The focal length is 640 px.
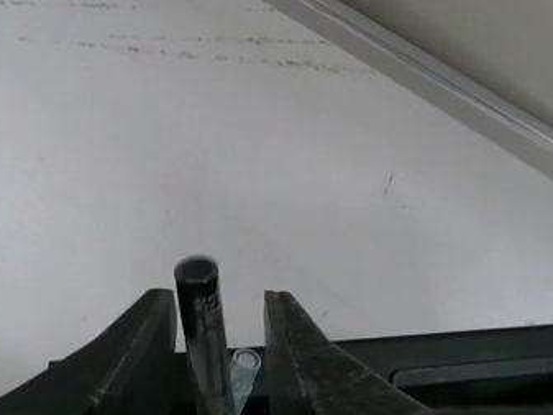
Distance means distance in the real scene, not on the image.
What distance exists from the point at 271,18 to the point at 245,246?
16.3 centimetres

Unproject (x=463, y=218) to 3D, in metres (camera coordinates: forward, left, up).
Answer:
(0.384, -0.110, -0.007)

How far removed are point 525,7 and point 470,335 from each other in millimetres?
244

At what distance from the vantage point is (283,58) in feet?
1.362

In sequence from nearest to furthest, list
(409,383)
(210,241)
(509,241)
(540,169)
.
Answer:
1. (409,383)
2. (210,241)
3. (509,241)
4. (540,169)

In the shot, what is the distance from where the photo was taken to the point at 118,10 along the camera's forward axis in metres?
0.413

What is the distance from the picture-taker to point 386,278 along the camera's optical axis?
360mm

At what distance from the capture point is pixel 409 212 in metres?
0.380

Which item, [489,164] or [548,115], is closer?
[489,164]

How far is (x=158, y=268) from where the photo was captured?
34.3 cm

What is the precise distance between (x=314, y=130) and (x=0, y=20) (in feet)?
0.682

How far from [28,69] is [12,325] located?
0.159 metres

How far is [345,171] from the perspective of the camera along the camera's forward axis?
38.5 centimetres

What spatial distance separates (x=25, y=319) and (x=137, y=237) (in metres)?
0.072

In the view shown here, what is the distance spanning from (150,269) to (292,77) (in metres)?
0.154

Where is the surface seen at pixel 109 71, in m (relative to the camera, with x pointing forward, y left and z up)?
(0.392, 0.103, 0.083)

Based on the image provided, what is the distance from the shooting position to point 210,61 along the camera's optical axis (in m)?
0.406

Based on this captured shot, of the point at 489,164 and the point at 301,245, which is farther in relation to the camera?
the point at 489,164

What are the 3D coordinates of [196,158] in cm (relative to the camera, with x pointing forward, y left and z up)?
(37.5, 4.7, 2.8)

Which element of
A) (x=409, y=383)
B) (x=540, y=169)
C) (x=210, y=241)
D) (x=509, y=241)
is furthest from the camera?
(x=540, y=169)

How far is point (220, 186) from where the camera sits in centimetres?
36.9

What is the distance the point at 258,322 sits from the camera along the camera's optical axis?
0.338 meters
